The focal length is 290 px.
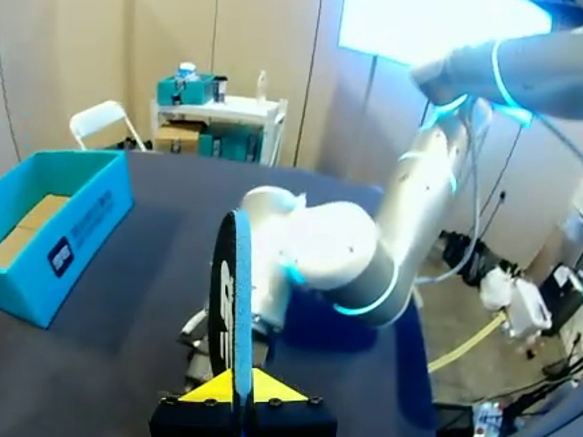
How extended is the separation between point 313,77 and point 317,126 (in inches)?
14.52

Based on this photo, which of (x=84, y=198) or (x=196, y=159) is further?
(x=196, y=159)

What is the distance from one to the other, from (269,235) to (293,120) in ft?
6.203

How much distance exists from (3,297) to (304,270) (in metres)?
0.465

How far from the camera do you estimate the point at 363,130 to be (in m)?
1.952

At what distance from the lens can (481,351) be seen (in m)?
1.383

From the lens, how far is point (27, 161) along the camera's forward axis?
0.472 meters

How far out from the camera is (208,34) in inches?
72.28

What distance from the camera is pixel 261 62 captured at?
189.2 cm

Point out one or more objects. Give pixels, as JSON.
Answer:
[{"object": "insole", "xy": [235, 289]}]

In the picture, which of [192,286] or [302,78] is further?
[302,78]

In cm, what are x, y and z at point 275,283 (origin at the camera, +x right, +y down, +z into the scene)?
(-1.7, 7.4, 31.6)

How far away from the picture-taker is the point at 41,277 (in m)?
0.297

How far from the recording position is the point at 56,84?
1384 millimetres

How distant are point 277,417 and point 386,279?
26.6 cm

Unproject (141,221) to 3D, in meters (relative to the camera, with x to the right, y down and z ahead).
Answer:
(-0.325, 0.000, 0.560)

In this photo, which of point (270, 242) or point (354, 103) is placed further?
point (354, 103)

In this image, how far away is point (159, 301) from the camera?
0.411 m
